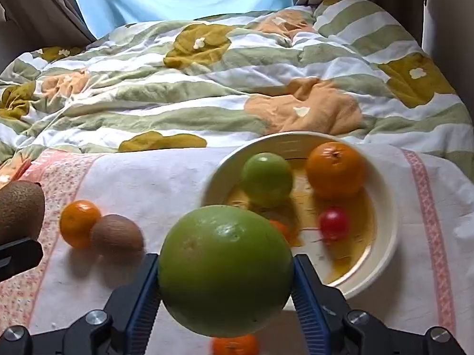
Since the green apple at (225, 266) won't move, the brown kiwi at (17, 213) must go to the right in the image to meet it.
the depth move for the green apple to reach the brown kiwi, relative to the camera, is farther
